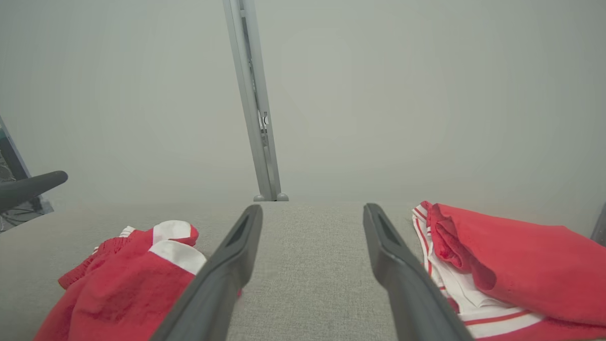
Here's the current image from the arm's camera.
the spot at <420, 131> depth: 66.4 centimetres
estimated depth of the spot at <277, 82>: 70.1 centimetres
camera range to the spot at <170, 82>: 74.3 centimetres
the spot at <573, 211> z distance from camera: 64.2 centimetres
